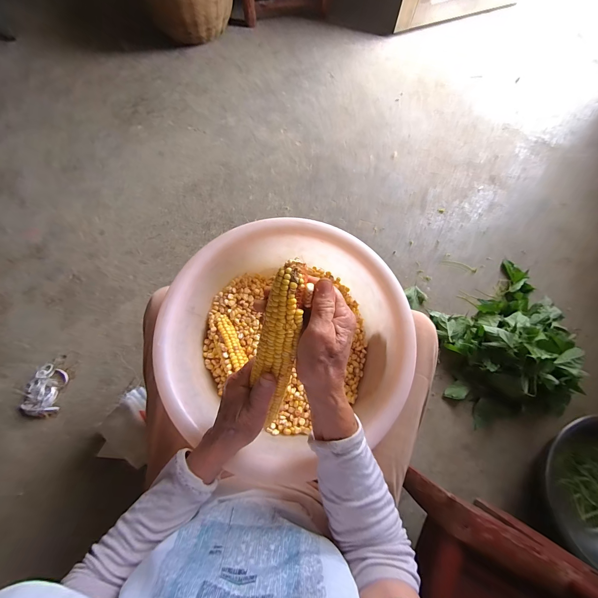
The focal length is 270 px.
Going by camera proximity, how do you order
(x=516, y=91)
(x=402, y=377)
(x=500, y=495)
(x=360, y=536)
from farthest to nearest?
1. (x=516, y=91)
2. (x=500, y=495)
3. (x=402, y=377)
4. (x=360, y=536)

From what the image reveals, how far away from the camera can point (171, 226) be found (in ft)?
2.942

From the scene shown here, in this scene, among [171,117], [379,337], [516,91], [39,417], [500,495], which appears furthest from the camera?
[516,91]

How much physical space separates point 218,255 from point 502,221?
0.974 metres

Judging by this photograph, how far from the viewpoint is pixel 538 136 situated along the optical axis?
1049 mm

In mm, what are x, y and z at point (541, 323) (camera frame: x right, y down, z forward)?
(673, 68, 757)

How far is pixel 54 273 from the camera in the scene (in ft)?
2.722

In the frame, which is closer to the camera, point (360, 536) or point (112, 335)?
point (360, 536)

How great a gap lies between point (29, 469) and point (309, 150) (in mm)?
1262

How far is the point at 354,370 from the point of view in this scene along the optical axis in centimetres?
46.9

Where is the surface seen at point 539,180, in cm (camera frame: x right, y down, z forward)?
(87.4, -43.2, 99.1)

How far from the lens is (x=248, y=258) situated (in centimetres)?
47.8

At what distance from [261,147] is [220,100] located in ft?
0.919

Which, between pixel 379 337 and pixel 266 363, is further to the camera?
pixel 379 337

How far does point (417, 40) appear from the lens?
1183 mm

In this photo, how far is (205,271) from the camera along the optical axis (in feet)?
1.410

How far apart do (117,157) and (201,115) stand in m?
0.335

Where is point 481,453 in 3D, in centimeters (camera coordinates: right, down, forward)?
(47.6, 40.3, 71.0)

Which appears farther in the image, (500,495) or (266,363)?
(500,495)

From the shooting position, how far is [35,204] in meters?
0.880

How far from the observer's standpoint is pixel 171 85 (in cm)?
106.3

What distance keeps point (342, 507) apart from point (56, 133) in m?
1.370

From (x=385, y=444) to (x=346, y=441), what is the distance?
0.149 m
